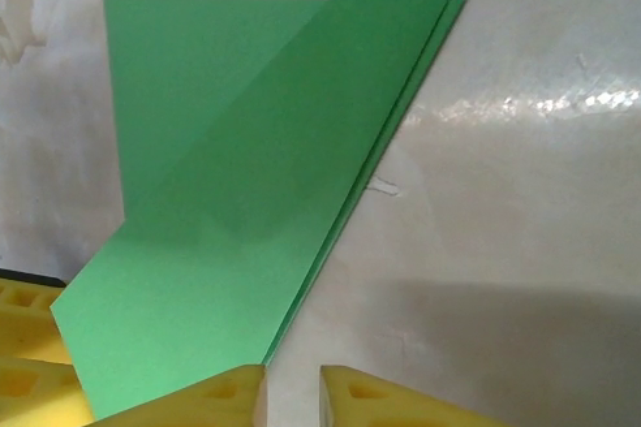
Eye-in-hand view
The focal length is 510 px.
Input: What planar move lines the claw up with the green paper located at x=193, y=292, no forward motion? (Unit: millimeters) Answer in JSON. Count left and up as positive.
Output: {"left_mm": 22, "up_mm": 4}
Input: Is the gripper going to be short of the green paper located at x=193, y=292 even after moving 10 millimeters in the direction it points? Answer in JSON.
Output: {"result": true}
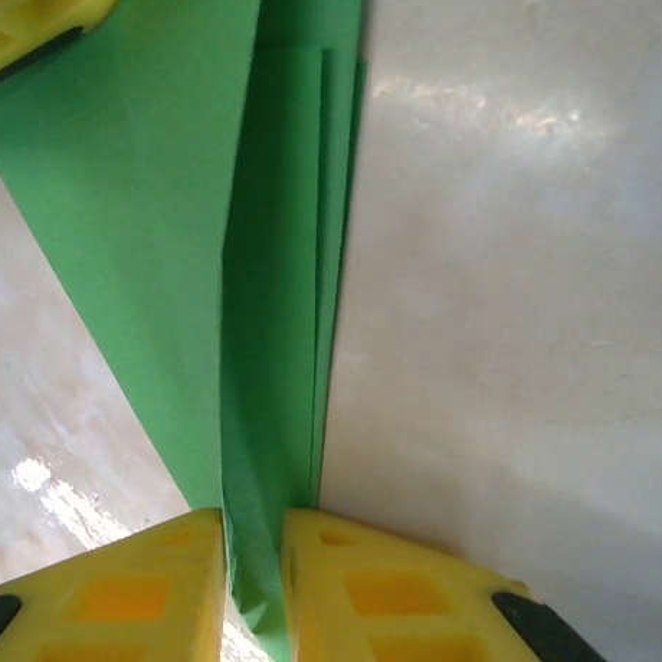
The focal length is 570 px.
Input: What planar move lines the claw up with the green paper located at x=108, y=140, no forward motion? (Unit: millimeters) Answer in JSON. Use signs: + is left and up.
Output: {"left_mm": 25, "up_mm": 59}
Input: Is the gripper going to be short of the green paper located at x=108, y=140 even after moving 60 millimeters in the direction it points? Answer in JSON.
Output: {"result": false}
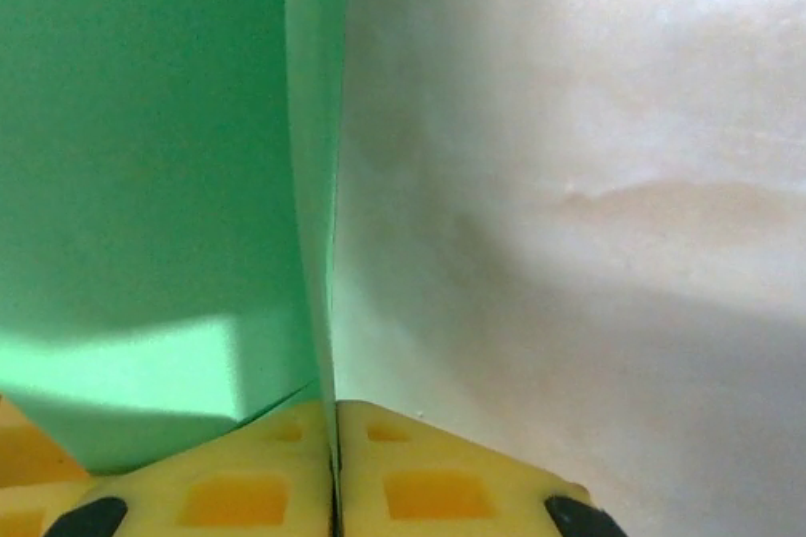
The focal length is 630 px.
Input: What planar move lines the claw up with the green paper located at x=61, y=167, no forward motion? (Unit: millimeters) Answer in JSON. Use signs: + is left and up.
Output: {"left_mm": 34, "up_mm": 42}
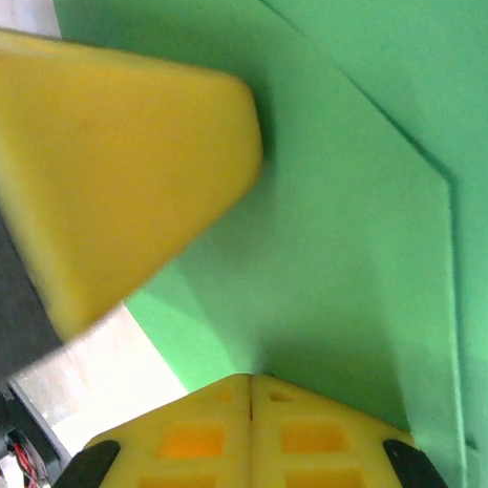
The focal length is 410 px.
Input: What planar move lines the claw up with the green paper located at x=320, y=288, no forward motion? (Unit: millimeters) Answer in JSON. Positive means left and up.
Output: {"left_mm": -12, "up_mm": 35}
